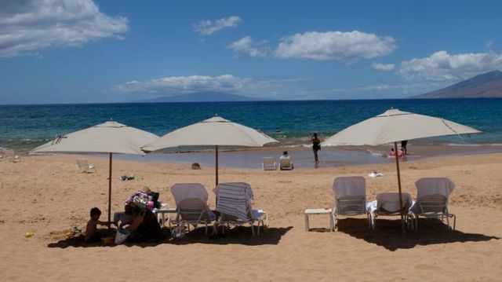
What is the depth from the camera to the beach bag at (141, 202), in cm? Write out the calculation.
Opposite edges: (133, 198), (148, 203)
Real size parallel to the image plane ≈ 26.8 cm
Size in the image = √((148 - 133)² + (203 - 198)²) = 16 px
Focal length ≈ 490 px
Distance = focal length × real size / size in the image = 490 × 26.8 / 16 = 820.8 cm
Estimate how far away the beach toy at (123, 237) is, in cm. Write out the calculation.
Opposite edges: (115, 234), (130, 234)
Real size parallel to the image plane ≈ 24.2 cm
Size in the image = 130 - 115 = 15 px
Distance = focal length × real size / size in the image = 490 × 24.2 / 15 = 790.5 cm
